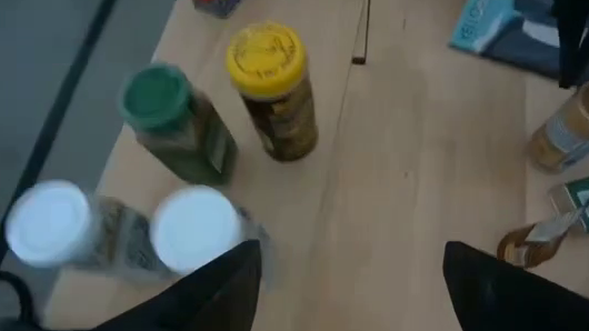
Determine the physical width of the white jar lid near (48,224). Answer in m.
0.045 meters
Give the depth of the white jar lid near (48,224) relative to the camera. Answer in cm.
18.5 centimeters
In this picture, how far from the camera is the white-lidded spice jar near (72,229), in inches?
7.3 inches
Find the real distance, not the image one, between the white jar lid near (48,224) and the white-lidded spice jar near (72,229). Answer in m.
0.013 meters
